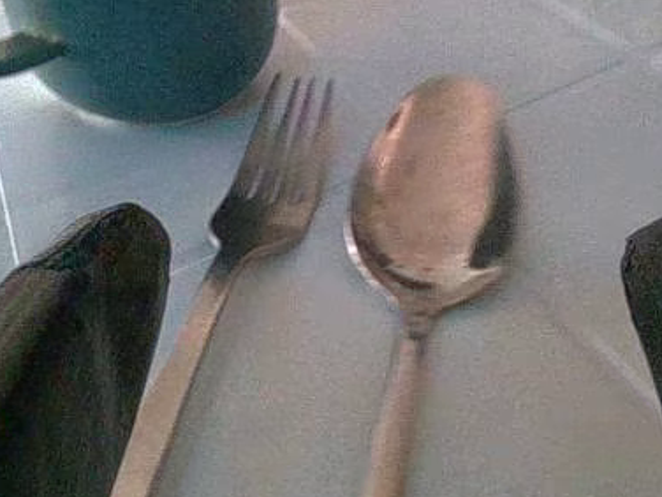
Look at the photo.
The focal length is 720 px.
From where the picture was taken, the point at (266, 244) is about 160 millimetres away.
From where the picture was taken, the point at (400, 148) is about 179 millimetres away.
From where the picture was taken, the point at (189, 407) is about 131 millimetres away.
